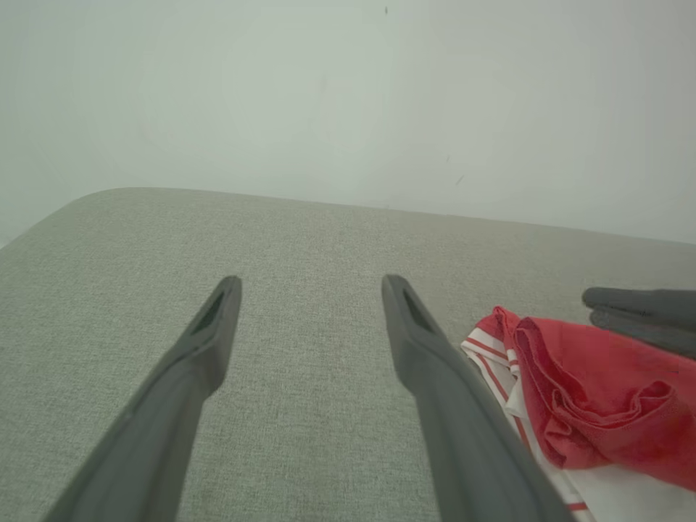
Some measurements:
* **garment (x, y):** (604,391)
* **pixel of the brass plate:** Not in frame.
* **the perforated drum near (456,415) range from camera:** Perforated drum not found.
